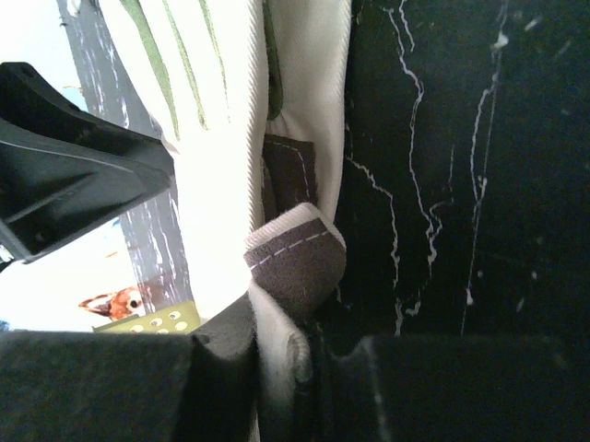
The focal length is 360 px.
The surface at [76, 102] — depth?
(a) 167.0 centimeters
(b) 285.4 centimeters
(c) 97.7 centimeters
(d) 57.2 centimeters
(d)
depth of the surface at [302, 180]
(a) 7.8 centimeters
(b) 5.3 centimeters
(c) 3.6 centimeters
(d) 11.4 centimeters
(d)
I want to know how far the surface at [463, 295] is from the camera.
(a) 9.4 centimeters
(b) 37.9 centimeters
(c) 18.8 centimeters
(d) 4.6 centimeters
(a)
I need the depth offset of the surface at [249, 173] relative to the surface at [521, 356], please.
(a) 60.4 centimeters
(b) 7.5 centimeters
(c) 30.1 centimeters
(d) 15.0 centimeters
(b)
what is distance of the surface at [504, 80] to the camera
(a) 7.1 centimeters
(b) 4.6 centimeters
(a)
